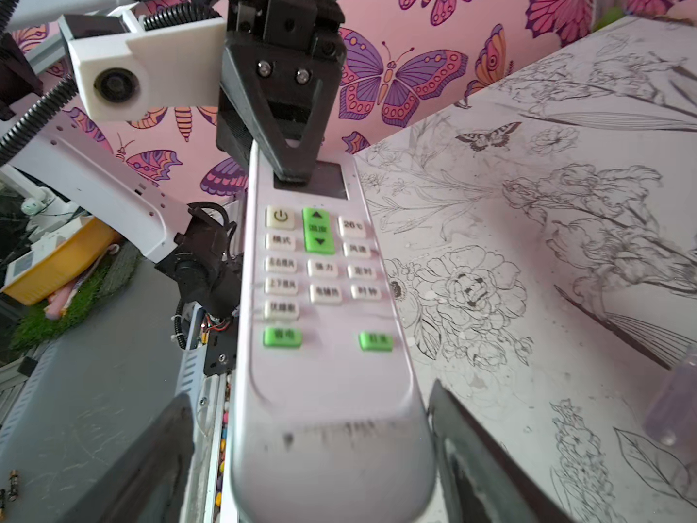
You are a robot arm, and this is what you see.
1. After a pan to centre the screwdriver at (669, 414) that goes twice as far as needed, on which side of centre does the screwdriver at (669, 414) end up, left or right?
left
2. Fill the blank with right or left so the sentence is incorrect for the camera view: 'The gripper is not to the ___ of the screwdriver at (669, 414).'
left
